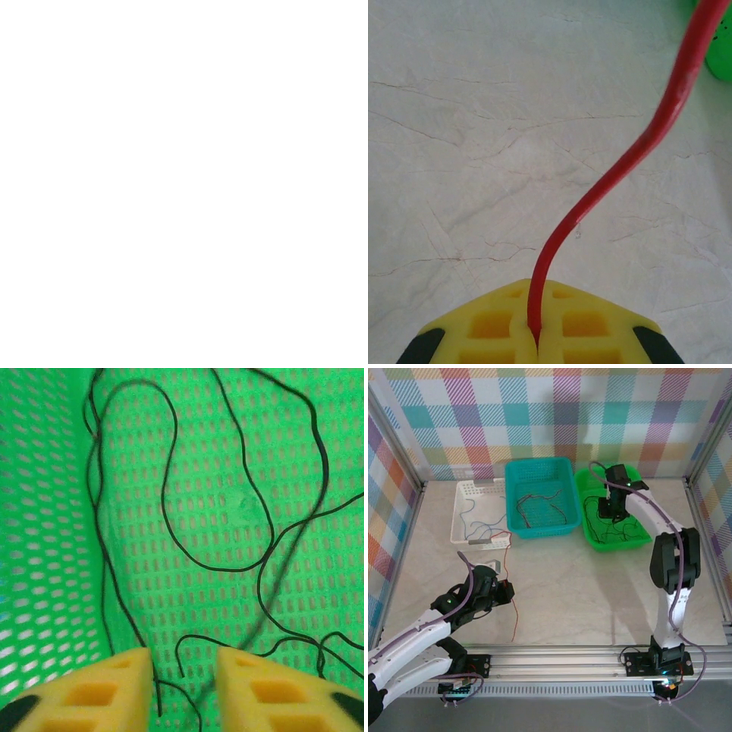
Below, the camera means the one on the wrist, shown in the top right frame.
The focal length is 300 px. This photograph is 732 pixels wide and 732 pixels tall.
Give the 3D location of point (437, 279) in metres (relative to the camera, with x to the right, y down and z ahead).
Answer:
(-0.062, 0.054, 0.161)

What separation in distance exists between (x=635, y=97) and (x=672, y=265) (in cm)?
15.5

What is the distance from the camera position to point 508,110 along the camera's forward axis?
199mm

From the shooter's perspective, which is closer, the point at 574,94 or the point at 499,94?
the point at 499,94

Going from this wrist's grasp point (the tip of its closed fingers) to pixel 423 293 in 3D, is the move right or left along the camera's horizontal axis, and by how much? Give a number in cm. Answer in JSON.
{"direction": "left", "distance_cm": 6.5}

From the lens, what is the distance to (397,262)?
15.1cm

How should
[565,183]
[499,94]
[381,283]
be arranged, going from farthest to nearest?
[565,183], [499,94], [381,283]

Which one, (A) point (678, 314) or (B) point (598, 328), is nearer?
(B) point (598, 328)

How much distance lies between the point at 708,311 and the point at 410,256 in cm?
27.9

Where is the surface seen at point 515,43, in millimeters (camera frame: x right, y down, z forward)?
(-24, -97, 208)

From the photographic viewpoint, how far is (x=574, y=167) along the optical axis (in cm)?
22.4

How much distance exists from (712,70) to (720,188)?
135mm

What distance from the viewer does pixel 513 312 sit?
0.070 metres

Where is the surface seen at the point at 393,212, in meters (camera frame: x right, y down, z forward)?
(-0.083, 0.016, 0.153)

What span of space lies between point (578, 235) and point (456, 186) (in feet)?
0.311

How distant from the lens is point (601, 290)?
0.735 feet

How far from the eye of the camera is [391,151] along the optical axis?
156 mm

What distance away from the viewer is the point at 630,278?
0.793 feet

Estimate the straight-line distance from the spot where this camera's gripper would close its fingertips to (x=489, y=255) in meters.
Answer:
0.094

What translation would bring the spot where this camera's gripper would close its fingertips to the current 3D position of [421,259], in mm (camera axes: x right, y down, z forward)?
(-66, 7, 65)

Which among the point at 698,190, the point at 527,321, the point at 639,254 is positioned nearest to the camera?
the point at 527,321

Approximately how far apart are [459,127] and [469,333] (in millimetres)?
138

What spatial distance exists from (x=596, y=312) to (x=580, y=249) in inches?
5.83

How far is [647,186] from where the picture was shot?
0.267 metres

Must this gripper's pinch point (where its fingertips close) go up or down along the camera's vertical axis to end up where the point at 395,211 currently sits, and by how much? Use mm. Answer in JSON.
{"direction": "up", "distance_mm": 20}

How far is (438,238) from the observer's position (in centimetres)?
16.4

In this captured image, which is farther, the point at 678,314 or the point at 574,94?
the point at 678,314
